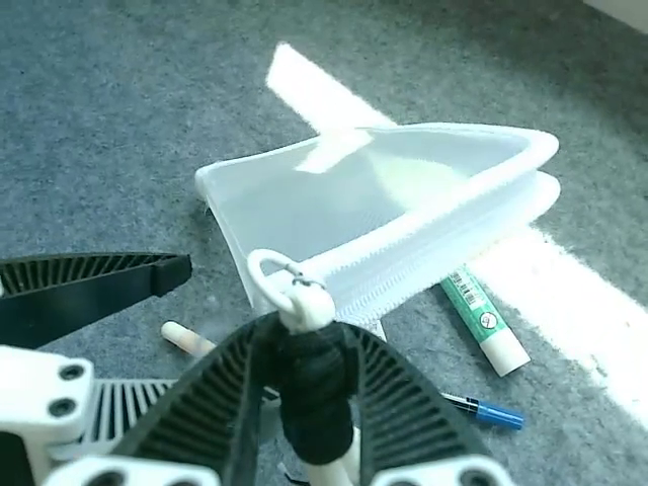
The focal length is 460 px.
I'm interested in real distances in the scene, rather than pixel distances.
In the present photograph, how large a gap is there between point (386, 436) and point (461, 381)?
19.9cm

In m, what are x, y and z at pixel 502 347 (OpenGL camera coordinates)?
(0.094, -0.059, -0.258)

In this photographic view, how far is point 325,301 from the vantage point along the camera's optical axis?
0.373ft

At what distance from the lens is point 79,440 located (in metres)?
0.105

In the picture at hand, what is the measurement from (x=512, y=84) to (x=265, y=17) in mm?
225

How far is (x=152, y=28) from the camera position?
416 mm

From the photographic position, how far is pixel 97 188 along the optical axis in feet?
1.117

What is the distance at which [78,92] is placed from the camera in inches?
15.13

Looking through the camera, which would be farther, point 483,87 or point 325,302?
point 483,87

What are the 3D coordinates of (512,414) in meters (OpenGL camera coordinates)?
(0.097, -0.093, -0.250)

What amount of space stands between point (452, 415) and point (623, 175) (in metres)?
0.306

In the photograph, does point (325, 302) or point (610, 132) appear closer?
point (325, 302)

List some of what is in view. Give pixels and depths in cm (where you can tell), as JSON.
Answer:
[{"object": "black zip pull cord", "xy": [316, 389]}, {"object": "green-and-white stick", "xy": [485, 322], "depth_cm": 26.3}, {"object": "white mesh pouch", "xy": [375, 213]}]

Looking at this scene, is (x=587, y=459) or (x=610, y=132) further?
(x=610, y=132)

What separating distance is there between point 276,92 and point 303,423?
0.318 meters

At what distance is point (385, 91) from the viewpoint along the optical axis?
1.216ft

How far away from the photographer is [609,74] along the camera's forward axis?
0.365 m

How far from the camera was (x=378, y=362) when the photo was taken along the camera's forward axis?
0.106m
